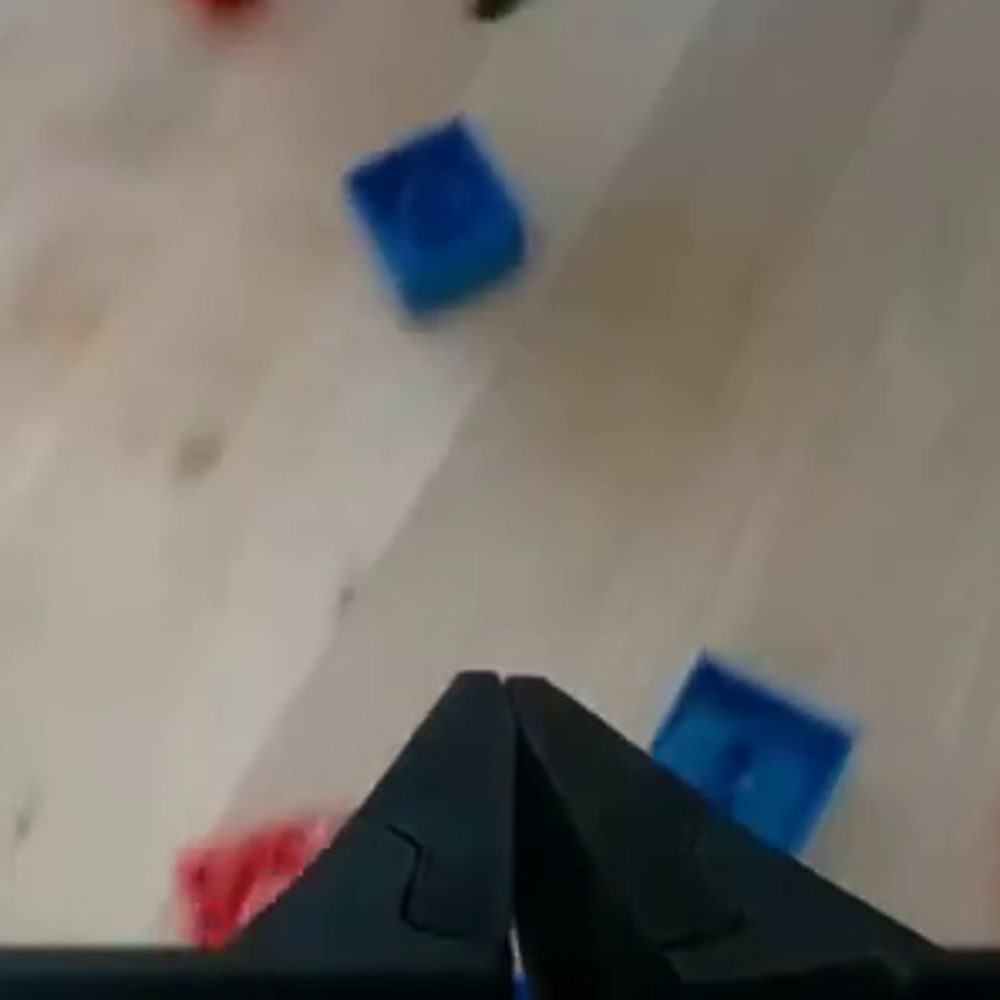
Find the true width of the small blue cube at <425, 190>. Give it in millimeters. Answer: Something like 33 mm.
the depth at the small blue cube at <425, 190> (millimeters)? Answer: It's about 247 mm away.
